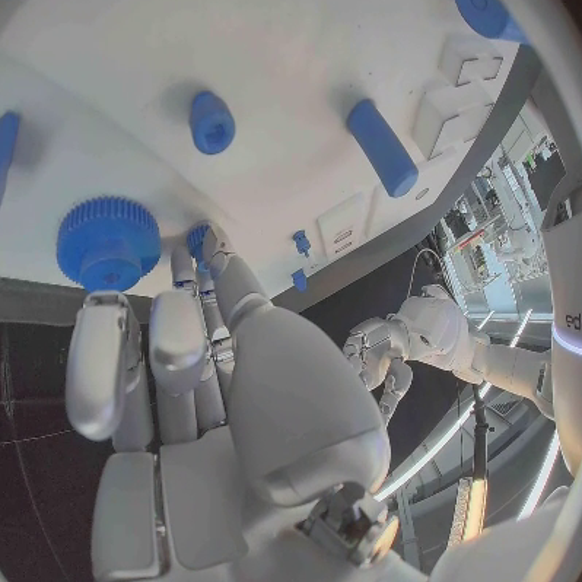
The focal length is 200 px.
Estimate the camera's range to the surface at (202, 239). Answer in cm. 11.4 centimeters
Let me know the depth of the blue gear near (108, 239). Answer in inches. 2.7 inches
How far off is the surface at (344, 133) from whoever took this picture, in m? 0.090 meters
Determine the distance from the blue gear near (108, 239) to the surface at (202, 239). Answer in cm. 5.7 centimeters
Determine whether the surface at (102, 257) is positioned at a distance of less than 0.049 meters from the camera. no
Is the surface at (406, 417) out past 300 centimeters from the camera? no
